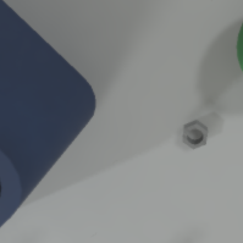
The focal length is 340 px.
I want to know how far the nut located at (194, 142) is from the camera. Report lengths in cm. Roughly 18.0 cm
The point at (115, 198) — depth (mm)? Roughly 206 mm
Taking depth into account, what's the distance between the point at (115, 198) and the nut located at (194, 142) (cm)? Roughly 6.1 cm
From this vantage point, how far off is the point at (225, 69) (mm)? Roughly 168 mm
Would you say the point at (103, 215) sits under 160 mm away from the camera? No
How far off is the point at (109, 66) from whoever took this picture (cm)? Roughly 18.0 cm
